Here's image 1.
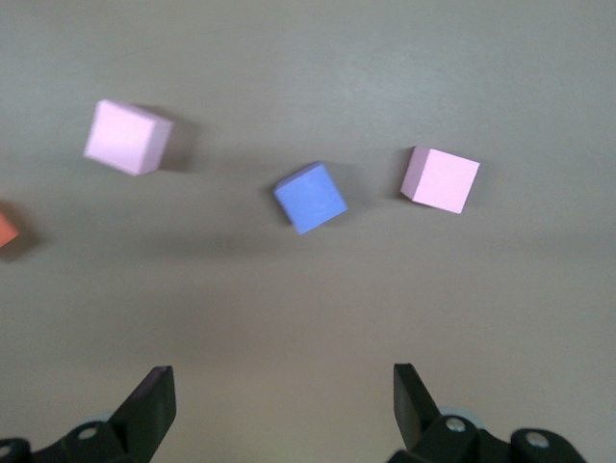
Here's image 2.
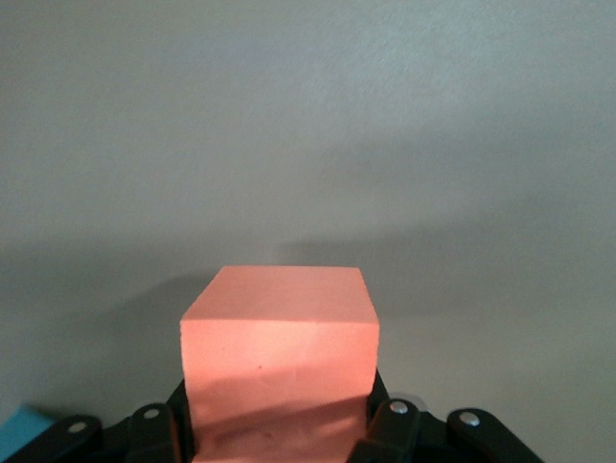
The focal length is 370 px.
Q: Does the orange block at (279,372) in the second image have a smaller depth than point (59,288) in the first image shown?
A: Yes.
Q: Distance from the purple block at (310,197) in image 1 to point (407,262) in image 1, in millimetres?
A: 173 millimetres.
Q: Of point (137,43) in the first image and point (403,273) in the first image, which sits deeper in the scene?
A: Point (403,273) in the first image.
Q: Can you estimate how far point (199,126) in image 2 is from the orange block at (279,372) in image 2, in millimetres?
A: 151 millimetres.
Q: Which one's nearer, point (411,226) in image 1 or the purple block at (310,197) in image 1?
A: The purple block at (310,197) in image 1.
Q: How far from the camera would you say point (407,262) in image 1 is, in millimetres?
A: 499 millimetres.
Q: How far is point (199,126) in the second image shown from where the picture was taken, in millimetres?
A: 211 millimetres.
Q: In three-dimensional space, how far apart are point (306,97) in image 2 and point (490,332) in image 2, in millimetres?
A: 206 millimetres.
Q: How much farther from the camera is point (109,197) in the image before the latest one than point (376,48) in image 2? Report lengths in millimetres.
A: 258 millimetres.
